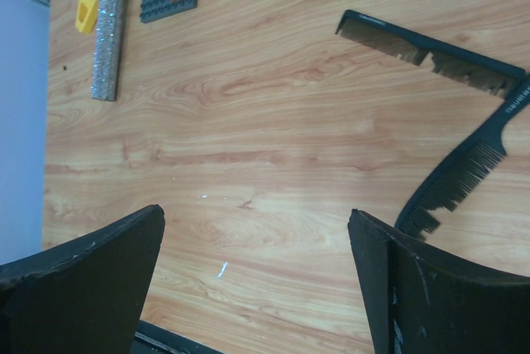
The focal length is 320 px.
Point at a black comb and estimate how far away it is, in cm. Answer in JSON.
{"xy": [462, 66], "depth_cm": 28.6}
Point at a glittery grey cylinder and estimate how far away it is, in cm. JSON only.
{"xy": [111, 16], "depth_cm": 54.7}
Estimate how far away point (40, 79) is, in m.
0.80
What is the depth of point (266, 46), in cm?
40.6
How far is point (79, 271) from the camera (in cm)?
8.3
